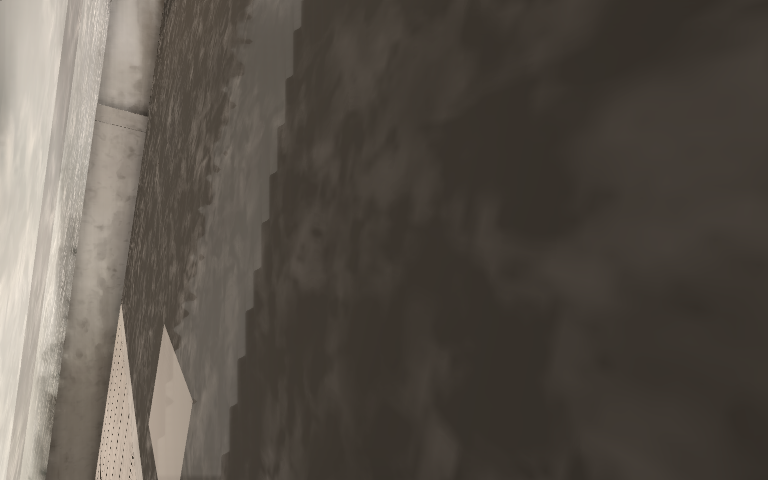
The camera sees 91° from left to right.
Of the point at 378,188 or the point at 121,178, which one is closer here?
the point at 378,188

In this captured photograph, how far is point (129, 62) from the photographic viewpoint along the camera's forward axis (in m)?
1.361

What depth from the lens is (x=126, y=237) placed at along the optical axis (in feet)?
4.614

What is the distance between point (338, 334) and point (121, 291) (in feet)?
5.119

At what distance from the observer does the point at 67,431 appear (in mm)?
1400

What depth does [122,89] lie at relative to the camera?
136.2 cm

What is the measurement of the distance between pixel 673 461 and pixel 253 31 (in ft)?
1.532

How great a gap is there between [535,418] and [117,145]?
1.627 metres

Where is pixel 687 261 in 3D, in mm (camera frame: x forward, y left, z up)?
(89, -71, -5)

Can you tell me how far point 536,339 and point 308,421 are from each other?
15.8 cm

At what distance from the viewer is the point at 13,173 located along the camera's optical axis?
213 mm

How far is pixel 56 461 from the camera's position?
1.396 meters

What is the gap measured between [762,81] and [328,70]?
0.221m

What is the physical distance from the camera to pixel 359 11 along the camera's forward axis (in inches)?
8.93

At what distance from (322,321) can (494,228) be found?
0.126 meters

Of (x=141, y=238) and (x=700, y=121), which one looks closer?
(x=700, y=121)

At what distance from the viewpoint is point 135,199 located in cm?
140.3

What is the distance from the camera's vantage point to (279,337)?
0.266m

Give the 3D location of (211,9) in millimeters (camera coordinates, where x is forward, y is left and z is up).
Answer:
(615, 280, 374)

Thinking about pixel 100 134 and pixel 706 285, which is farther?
pixel 100 134

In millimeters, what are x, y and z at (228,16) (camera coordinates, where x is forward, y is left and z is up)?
(509, 209, 300)

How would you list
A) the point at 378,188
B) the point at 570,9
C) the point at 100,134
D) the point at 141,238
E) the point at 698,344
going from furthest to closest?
the point at 100,134, the point at 141,238, the point at 378,188, the point at 570,9, the point at 698,344

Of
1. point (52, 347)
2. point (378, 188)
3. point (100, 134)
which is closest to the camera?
point (378, 188)
